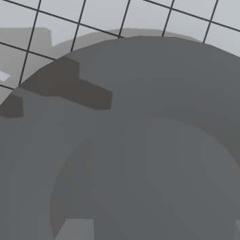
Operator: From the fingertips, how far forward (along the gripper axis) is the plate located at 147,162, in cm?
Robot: 10.1 cm.
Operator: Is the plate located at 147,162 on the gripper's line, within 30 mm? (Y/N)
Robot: Y.
